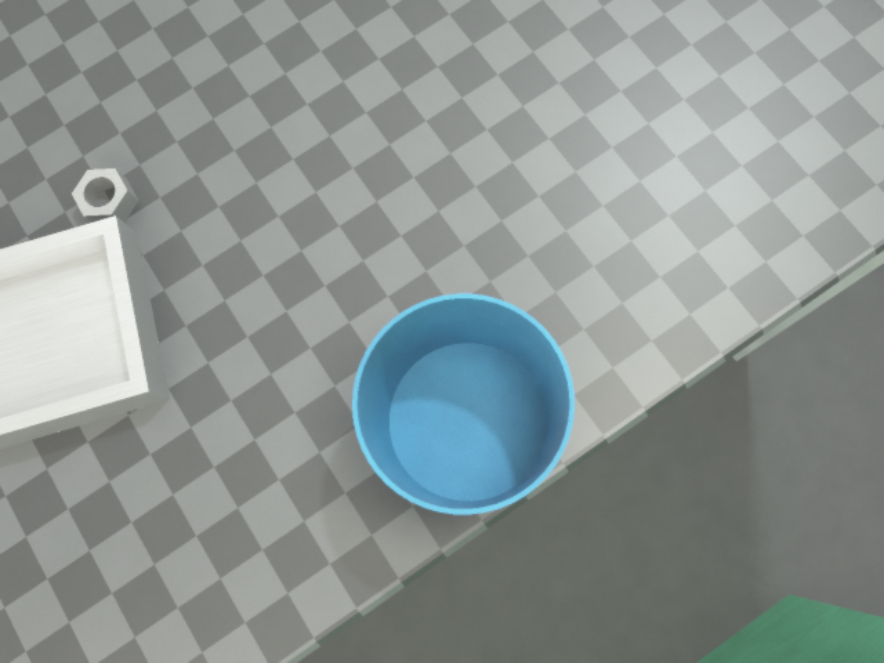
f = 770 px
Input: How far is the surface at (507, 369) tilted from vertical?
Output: about 90 degrees
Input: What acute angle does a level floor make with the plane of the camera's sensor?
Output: about 14 degrees
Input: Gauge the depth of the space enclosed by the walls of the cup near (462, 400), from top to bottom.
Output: about 1.8 inches
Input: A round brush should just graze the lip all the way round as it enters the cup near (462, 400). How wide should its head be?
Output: about 2.5 inches
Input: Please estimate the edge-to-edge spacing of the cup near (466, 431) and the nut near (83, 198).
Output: about 4.9 inches
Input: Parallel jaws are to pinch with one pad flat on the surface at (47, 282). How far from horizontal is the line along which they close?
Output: about 90 degrees
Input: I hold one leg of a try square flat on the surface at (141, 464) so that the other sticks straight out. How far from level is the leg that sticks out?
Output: about 90 degrees
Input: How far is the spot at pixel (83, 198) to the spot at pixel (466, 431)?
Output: about 6.8 inches
